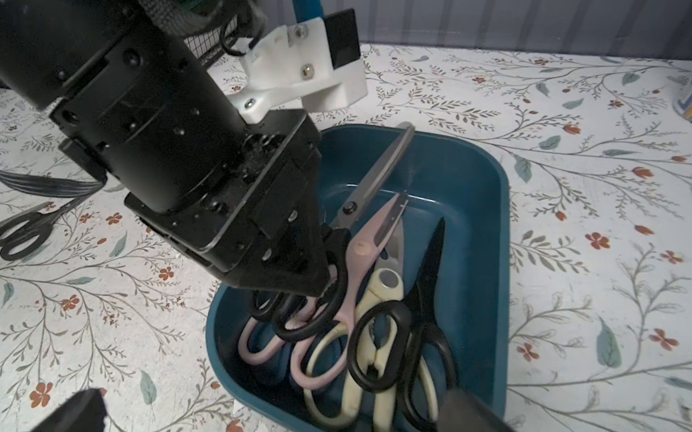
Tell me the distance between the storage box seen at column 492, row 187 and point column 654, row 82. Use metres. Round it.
~0.35 metres

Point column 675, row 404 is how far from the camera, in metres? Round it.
~0.27 metres

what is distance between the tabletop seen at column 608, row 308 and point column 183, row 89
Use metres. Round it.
~0.33 metres

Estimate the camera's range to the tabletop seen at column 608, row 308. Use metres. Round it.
~0.31 metres

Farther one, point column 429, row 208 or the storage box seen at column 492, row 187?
point column 429, row 208

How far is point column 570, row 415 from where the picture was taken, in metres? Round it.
~0.26 metres

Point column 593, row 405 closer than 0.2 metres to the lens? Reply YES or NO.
NO

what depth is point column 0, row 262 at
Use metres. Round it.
~0.31 metres

